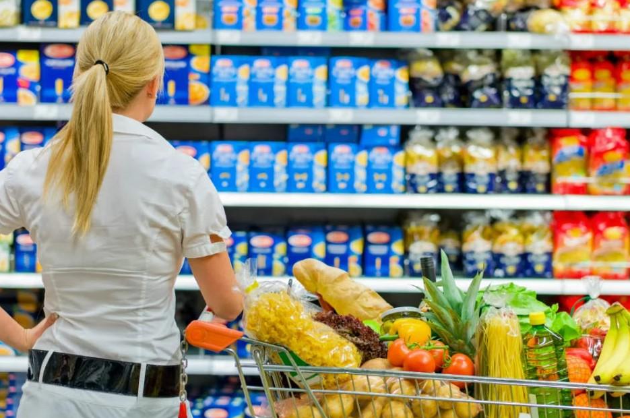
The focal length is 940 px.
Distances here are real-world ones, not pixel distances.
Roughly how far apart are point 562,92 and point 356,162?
0.81 metres

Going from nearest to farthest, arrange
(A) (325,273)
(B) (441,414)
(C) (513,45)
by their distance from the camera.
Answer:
(B) (441,414), (A) (325,273), (C) (513,45)

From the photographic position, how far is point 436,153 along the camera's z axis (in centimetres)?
353

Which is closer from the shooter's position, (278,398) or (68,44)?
(278,398)

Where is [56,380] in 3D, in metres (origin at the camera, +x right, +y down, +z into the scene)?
(-0.44, 0.29, 1.59)

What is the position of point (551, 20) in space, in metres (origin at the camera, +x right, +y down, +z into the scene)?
(0.87, -0.69, 3.45)

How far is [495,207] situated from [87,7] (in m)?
1.67

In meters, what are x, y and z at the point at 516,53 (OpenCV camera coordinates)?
(0.76, -0.59, 3.55)

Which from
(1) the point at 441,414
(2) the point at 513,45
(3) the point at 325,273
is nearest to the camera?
(1) the point at 441,414

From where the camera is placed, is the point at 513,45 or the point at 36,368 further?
the point at 513,45

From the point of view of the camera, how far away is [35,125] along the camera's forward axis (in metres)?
3.84

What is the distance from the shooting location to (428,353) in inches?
59.9

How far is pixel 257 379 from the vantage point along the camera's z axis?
12.2 ft

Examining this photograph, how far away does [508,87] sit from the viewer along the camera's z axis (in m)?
3.50

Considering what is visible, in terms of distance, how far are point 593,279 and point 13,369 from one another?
7.62ft

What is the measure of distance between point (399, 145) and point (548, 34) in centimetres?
71

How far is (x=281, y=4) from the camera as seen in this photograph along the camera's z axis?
343 centimetres

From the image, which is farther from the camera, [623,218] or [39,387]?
[623,218]

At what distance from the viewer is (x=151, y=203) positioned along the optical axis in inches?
61.4

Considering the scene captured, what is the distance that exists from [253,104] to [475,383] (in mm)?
2103

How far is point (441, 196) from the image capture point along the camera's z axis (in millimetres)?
3465

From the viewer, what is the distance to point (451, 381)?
149 centimetres

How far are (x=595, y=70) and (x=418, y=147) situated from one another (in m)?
0.75
